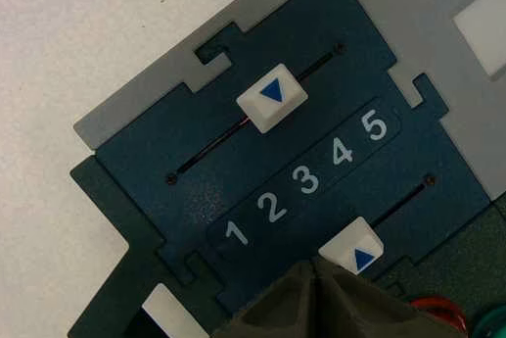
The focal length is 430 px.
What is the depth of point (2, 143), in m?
0.21
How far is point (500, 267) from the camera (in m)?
0.16
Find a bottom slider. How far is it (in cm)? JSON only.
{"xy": [350, 245], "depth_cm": 14.1}
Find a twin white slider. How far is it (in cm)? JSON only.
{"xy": [272, 97], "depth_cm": 12.5}
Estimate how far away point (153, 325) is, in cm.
16.4
